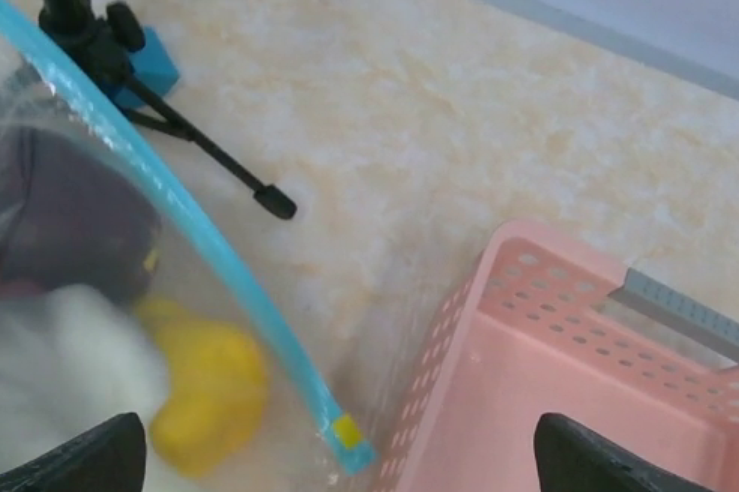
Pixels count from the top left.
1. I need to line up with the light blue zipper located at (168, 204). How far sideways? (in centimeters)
Approximately 7.7cm left.
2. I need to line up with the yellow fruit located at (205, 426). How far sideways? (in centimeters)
Approximately 6.0cm left.
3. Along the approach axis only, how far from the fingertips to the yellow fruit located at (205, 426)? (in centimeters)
6.7cm ahead.
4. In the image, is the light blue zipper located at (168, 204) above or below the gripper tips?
In the image, the light blue zipper located at (168, 204) is above the gripper tips.
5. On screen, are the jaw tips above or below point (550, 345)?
In the photo, the jaw tips are below point (550, 345).
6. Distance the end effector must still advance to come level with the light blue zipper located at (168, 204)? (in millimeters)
143mm more.
